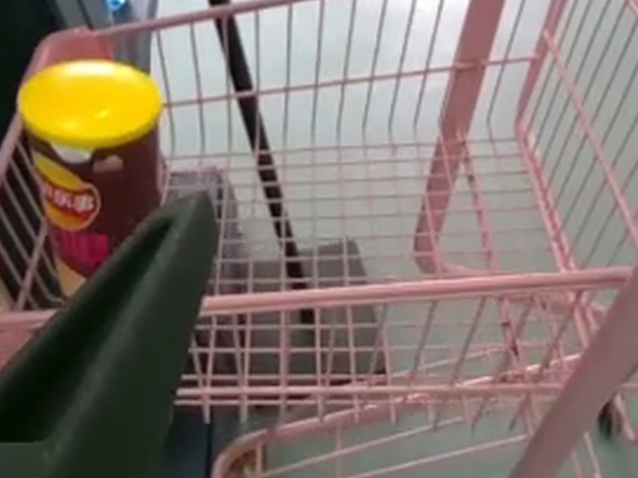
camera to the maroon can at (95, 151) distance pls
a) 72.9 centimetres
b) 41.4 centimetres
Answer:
b
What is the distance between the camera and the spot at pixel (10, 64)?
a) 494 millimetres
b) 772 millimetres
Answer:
b
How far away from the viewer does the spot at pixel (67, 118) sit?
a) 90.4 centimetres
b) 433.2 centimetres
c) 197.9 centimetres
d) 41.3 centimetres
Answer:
d
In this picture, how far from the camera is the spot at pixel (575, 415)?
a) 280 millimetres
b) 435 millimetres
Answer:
b
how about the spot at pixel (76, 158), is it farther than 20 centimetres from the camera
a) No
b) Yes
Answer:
b
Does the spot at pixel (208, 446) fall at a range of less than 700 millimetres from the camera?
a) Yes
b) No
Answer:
b
